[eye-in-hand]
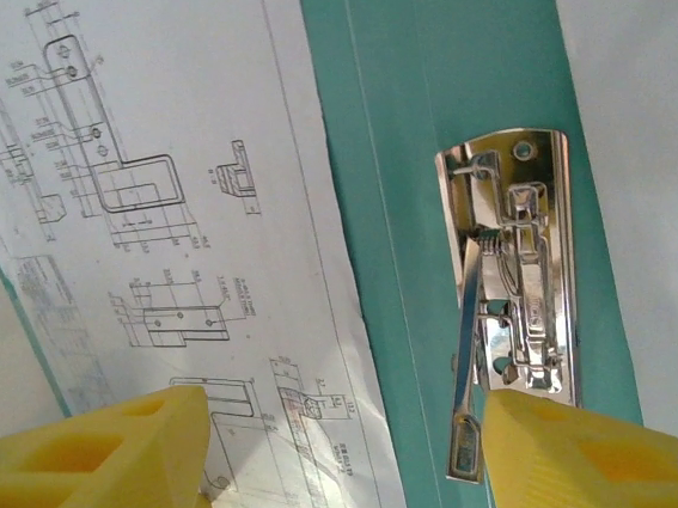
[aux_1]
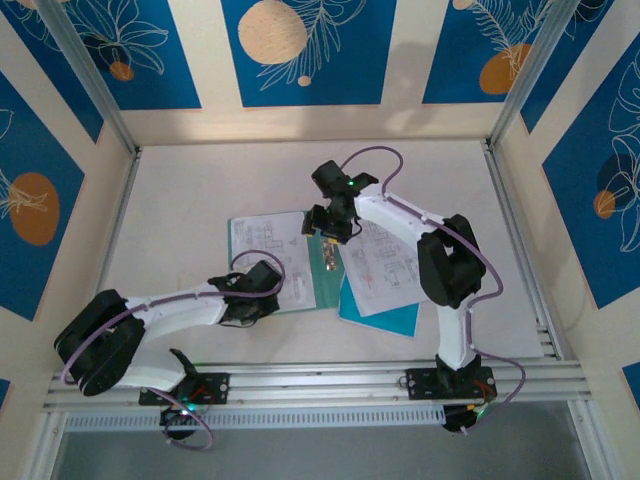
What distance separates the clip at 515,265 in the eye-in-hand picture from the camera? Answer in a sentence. I'd estimate 13.6 centimeters.
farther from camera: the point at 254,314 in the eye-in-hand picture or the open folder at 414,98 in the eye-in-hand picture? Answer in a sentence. I think the point at 254,314 in the eye-in-hand picture.
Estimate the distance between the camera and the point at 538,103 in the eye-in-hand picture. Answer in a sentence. The camera is 13.1 centimeters from the point at 538,103 in the eye-in-hand picture.
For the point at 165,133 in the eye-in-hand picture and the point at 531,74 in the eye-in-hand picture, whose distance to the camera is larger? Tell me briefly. Looks like the point at 165,133 in the eye-in-hand picture.
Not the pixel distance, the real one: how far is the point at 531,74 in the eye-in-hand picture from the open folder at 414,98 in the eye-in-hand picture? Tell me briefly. Roughly 3.4 centimeters in a straight line.
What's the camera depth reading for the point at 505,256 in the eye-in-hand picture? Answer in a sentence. Its depth is about 13.6 centimeters.
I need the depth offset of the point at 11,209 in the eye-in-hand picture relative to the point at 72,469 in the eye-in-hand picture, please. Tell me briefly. Around 16.5 centimeters deeper.
